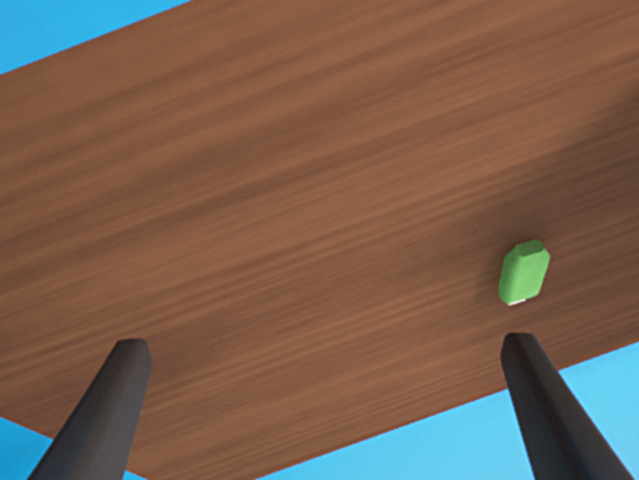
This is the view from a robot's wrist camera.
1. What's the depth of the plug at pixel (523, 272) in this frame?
about 0.191 m
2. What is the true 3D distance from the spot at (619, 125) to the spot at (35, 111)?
about 0.149 m
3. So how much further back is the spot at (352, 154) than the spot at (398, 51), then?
about 0.020 m
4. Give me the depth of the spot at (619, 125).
about 0.156 m
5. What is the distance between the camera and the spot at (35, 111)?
about 0.108 m
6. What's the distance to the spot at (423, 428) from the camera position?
about 0.325 m
